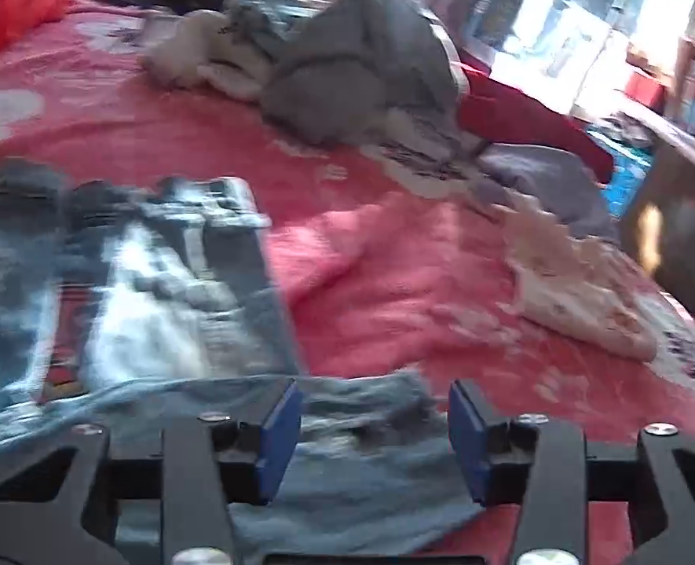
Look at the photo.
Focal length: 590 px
Estimate, in the real 3D scene, the distance from the jeans located at (115, 299) to the surface at (623, 117).

approx. 1.663 m

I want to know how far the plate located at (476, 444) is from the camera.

no plate in this image

Not the pixel distance, the real one: how far is the surface at (318, 521) from the surface at (415, 225)?

approx. 0.363 m

What is the distance between the camera and the pink bedspread located at (387, 266)?

approx. 0.480 m

